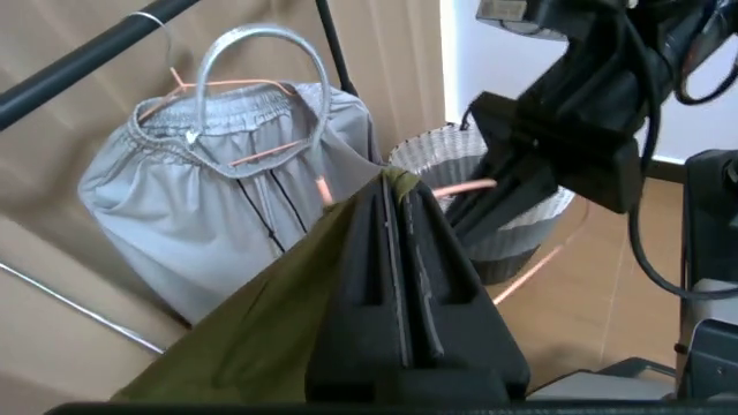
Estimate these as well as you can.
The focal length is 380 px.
**The spot at pixel [459, 83] is how far from the camera? (Unit: cm)**
157.9

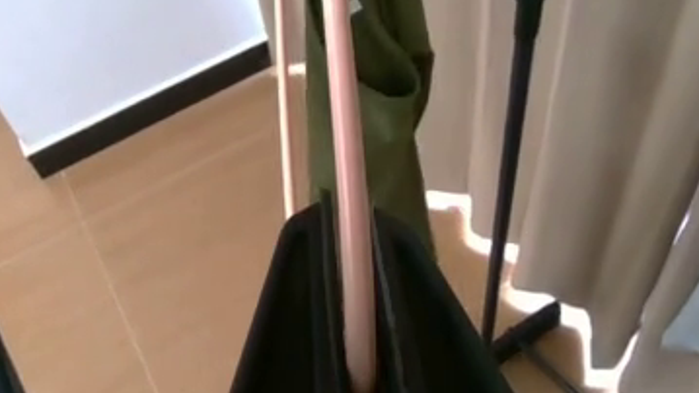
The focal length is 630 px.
**The spot at pixel [57, 150] is how far from the camera? (Unit: cm)**
192.6

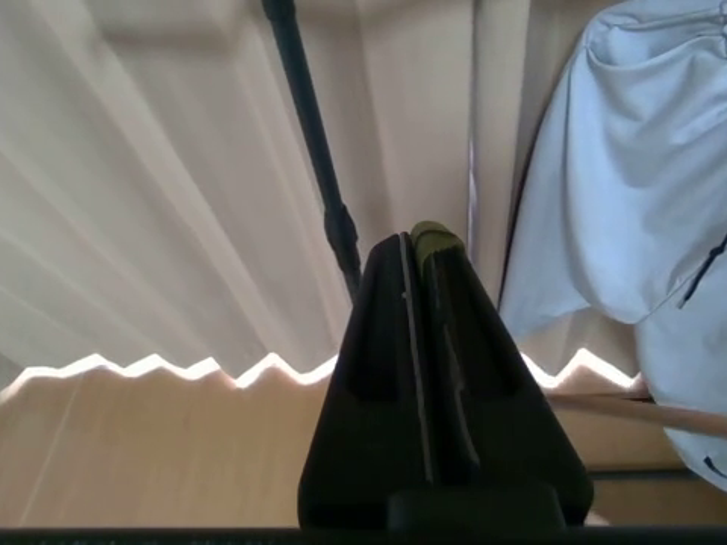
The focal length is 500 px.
**The spot at pixel [102, 212] is how far from the camera? (Unit: cm)**
86.0

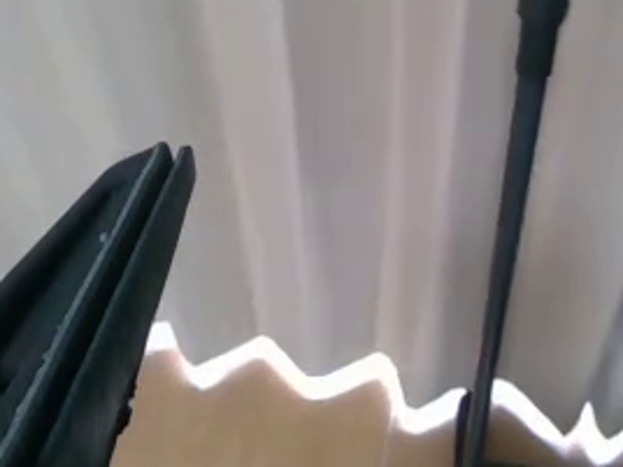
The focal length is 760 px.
**The spot at pixel [224, 270] is how far from the camera? (Unit: cm)**
114.8

